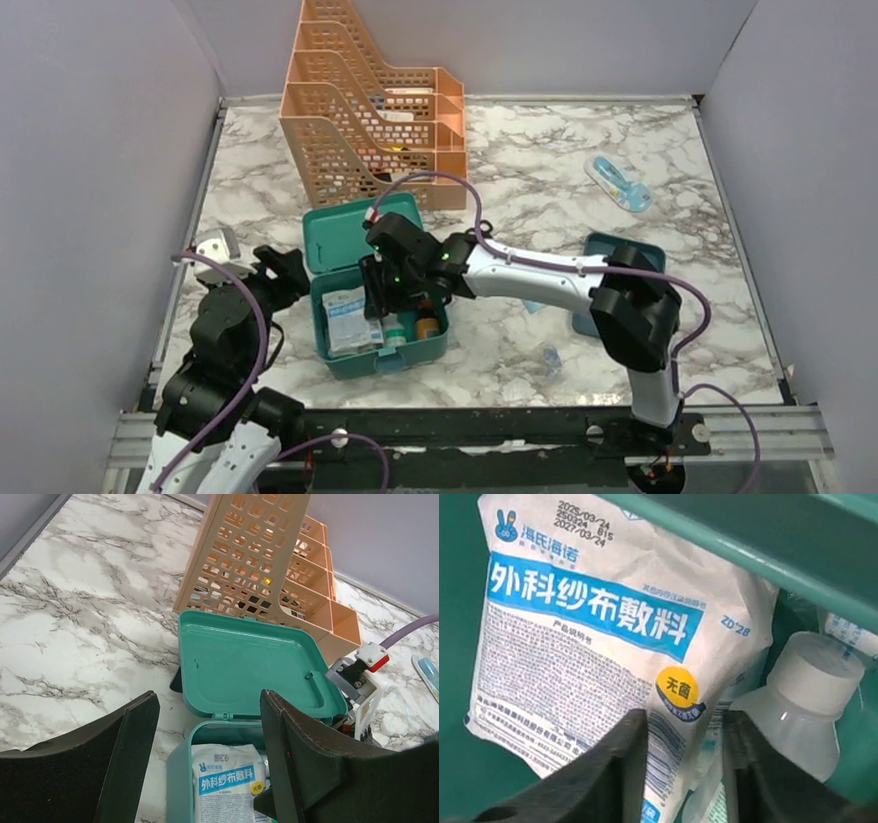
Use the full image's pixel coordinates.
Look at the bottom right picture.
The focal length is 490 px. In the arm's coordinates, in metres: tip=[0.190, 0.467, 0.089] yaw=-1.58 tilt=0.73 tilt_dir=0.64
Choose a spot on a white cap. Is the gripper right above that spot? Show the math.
White cap: pixel (816, 674)
Going straight down, the gripper lands at: (685, 717)
Error right in the picture ≈ 0.032 m
Error up in the picture ≈ 0.009 m
Picture right, in the arm's axes = (cos(yaw), sin(yaw)) = (cos(-1.58), sin(-1.58)) = (-0.009, -1.000)
Picture up, in the arm's axes = (-sin(yaw), cos(yaw)) = (1.000, -0.009)
Move = error right × picture right + error up × picture up = 0.032 × (-0.009, -1.000) + 0.009 × (1.000, -0.009) = (0.009, -0.032) m
Goal = tip + move = (0.190, 0.467) + (0.009, -0.032) = (0.199, 0.435) m
Distance to move = √(0.009² + (-0.032)²) = 0.033 m
Lined up (within 0.02 m)? 0.033 ≥ 0.02, so no
